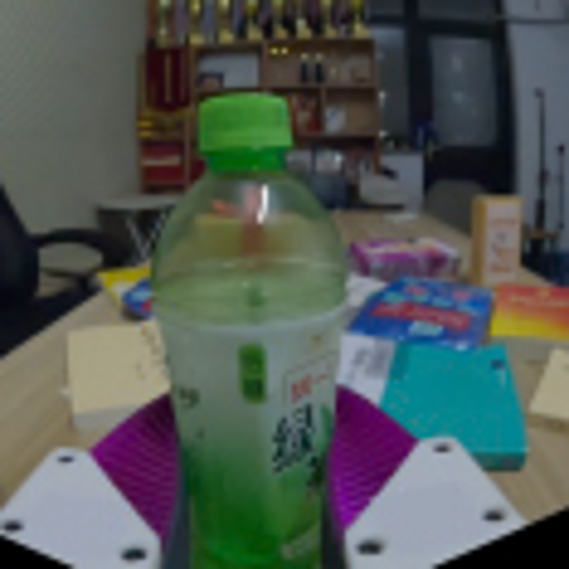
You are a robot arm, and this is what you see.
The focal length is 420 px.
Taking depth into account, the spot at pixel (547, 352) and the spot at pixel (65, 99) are 245 centimeters apart.
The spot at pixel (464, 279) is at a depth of 73 centimeters.
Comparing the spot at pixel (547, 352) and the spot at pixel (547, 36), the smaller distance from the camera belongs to the spot at pixel (547, 352).
